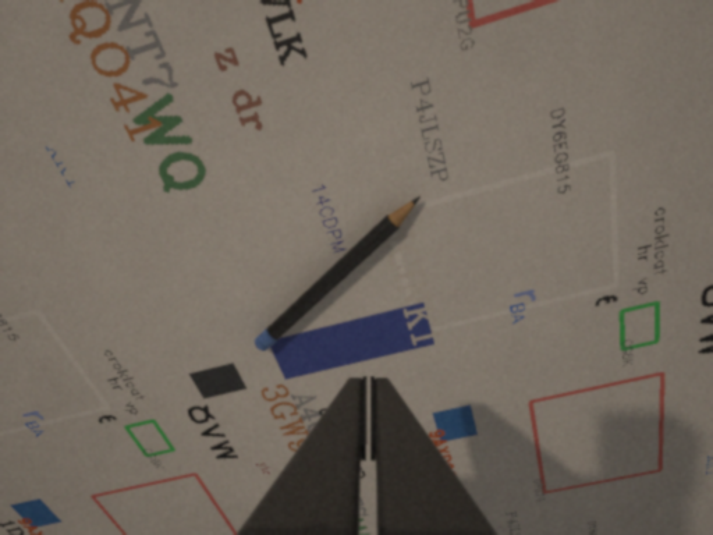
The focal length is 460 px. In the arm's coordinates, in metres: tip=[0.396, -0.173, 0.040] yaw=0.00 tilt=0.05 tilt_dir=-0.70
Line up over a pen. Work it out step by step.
Pen: pixel (334, 276)
Where the gripper would land: (362, 263)
Gap right in the picture: about -0.012 m
Gap up in the picture: about -0.002 m
Picture right, in the arm's axes = (cos(yaw), sin(yaw)) = (cos(0.00), sin(0.00)) = (1.000, 0.000)
Picture up, in the arm's axes = (-sin(yaw), cos(yaw)) = (0.000, 1.000)
Move = gap right * picture right + gap up * picture up = -0.012 * (1.000, 0.000) + (-0.002) * (0.000, 1.000) = (-0.012, -0.002) m
Goal = tip + move = (0.396, -0.173) + (-0.012, -0.002) = (0.384, -0.175) m
Distance to move = sqrt((-0.012)^2 + (-0.002)^2) = 0.012 m
Lined up before moving (within 0.02 m)? 0.012 < 0.02, so yes
